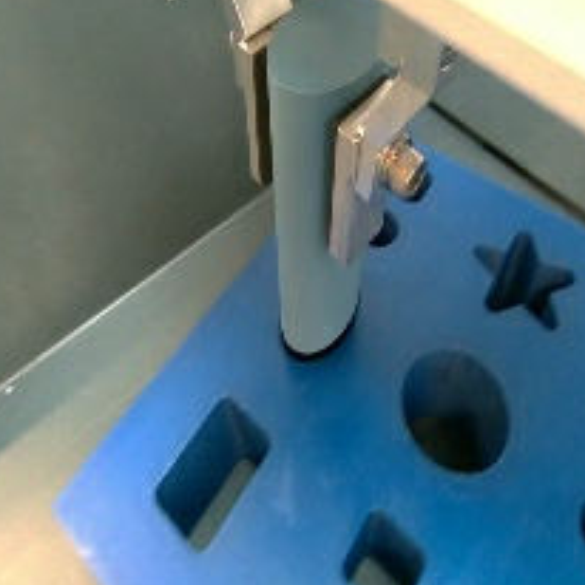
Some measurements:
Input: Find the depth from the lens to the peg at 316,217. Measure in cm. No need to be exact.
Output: It's 14 cm away.
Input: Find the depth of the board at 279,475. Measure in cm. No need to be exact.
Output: It's 17 cm away.
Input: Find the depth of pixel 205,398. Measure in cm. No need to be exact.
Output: It's 19 cm away.
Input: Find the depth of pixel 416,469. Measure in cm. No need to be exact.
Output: It's 17 cm away.
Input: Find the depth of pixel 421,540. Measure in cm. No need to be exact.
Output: It's 16 cm away.
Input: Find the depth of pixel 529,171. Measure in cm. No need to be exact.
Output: It's 31 cm away.
